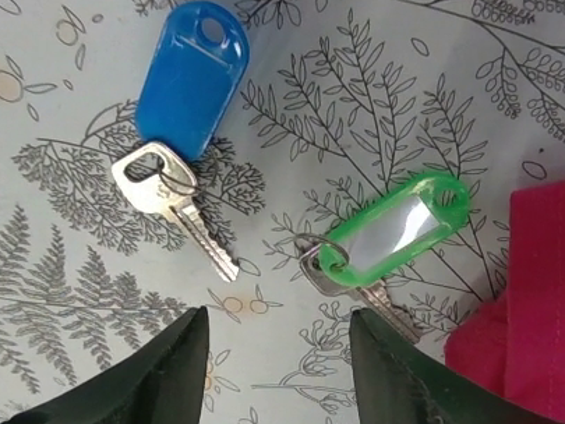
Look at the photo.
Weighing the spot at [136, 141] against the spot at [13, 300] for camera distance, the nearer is the spot at [136, 141].
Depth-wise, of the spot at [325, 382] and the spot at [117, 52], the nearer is the spot at [117, 52].
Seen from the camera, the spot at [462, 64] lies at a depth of 138 mm.
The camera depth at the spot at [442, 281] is 172 mm.
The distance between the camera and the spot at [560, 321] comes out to 142 mm.
